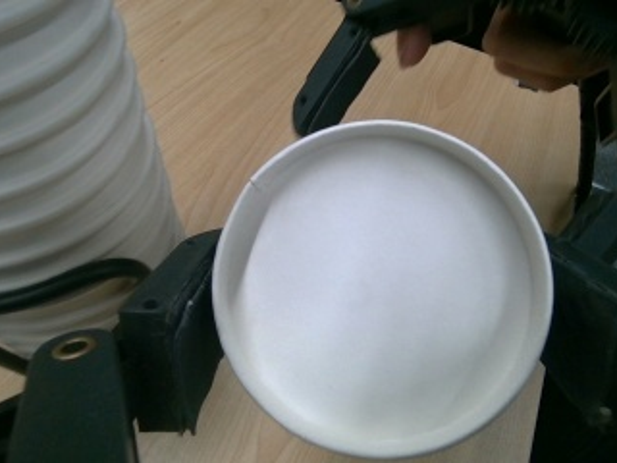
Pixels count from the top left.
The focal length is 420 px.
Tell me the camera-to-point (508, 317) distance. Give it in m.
From where the picture was taken, point (508, 317) is about 0.073 meters away.
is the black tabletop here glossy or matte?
The tabletop isn't black, it's light brown wood grain.
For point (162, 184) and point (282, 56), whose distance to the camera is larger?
Seen from the camera, of point (162, 184) and point (282, 56) the further one is point (282, 56).
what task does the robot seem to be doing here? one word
Stacking
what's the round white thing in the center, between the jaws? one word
Cup
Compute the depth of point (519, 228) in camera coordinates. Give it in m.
Along the camera's viewing axis, point (519, 228) is 0.073 meters out.
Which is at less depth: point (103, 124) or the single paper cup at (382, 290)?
Of the two, point (103, 124) and the single paper cup at (382, 290), the one nearest the camera is the single paper cup at (382, 290).
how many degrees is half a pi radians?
90 degrees
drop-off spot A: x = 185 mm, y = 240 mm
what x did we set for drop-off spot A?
Spot A's x is set to 185 mm.
